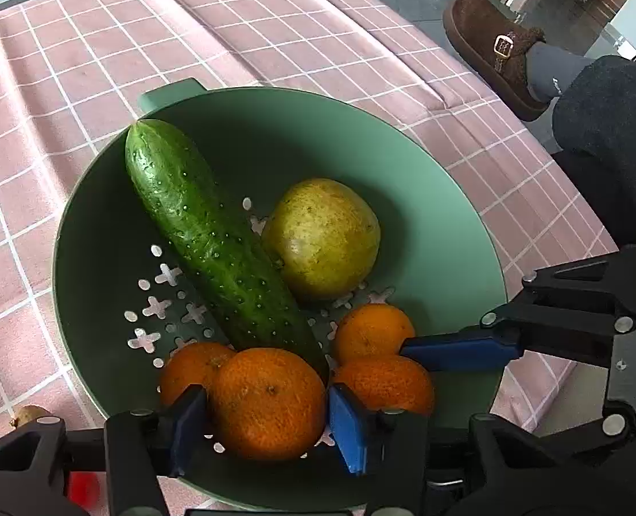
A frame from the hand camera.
Is the spot at pixel (x=520, y=233) more in the foreground than the spot at pixel (x=556, y=2)?
yes
Is the spot at pixel (x=241, y=192) more in the foreground than the spot at pixel (x=162, y=203)?
no
Is the spot at pixel (x=345, y=148) more in the foreground than the spot at pixel (x=129, y=122)?
yes
Depth estimate for the spot at pixel (x=202, y=125), please. Roughly is fine.
20 cm
